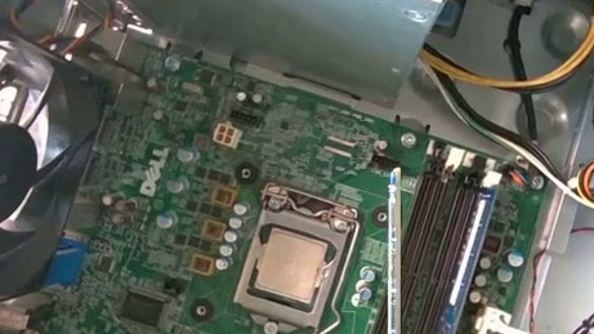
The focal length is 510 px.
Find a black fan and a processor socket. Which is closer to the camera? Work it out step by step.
Black fan: pixel (21, 163), depth ~ 17.7 cm
Processor socket: pixel (298, 257), depth ~ 26.4 cm
Depths: 17.7 < 26.4
Closer to the camera: black fan
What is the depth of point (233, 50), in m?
0.269
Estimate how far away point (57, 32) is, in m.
0.222
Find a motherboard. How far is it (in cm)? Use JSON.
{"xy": [213, 295], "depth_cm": 26.6}
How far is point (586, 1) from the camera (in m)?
0.291
